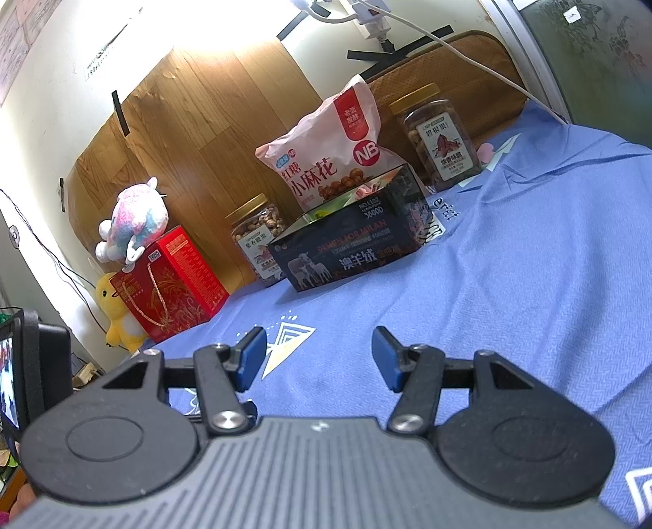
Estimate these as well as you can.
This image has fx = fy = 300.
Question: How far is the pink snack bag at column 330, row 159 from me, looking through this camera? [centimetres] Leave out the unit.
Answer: 47.8

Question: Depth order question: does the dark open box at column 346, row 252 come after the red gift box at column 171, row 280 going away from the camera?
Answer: No

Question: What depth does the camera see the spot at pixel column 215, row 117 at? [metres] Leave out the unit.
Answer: 0.533

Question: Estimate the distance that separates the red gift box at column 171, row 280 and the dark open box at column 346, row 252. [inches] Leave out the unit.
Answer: 14.9

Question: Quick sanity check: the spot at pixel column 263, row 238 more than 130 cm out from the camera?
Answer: No

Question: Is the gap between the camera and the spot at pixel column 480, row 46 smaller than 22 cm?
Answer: No

